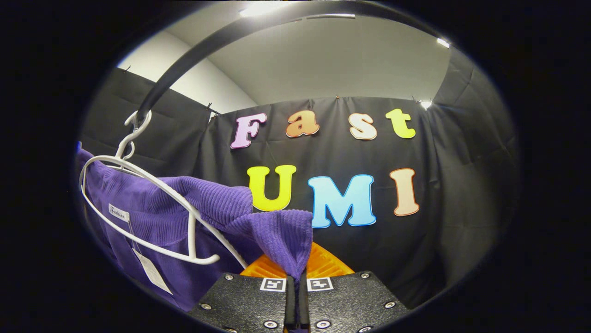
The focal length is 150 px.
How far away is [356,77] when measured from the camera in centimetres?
200.1

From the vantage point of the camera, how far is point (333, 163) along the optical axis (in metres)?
0.856

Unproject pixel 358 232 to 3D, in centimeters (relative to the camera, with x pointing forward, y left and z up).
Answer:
(68.5, -33.6, -38.2)

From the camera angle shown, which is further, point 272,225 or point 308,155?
point 308,155

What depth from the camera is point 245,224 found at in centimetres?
10.8

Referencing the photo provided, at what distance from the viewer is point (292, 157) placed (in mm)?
965

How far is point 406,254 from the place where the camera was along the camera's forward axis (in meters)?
0.562

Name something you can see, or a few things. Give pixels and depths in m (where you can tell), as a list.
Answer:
- purple garment [194,203]: 0.115 m
- white hanger [152,185]

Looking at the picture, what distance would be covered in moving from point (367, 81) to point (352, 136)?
7.189 ft

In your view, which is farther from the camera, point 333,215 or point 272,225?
point 333,215

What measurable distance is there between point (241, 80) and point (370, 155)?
8.911ft

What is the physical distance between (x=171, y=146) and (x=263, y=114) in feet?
2.766

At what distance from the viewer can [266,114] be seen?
1143mm

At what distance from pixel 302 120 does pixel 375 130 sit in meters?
0.523

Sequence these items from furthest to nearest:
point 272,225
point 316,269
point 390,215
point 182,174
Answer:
point 182,174 > point 390,215 > point 272,225 > point 316,269

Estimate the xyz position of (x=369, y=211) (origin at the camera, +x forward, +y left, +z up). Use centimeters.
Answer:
(70.3, -39.3, -24.9)

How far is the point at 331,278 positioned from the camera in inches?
2.57

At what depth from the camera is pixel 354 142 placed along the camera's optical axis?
2.838 feet
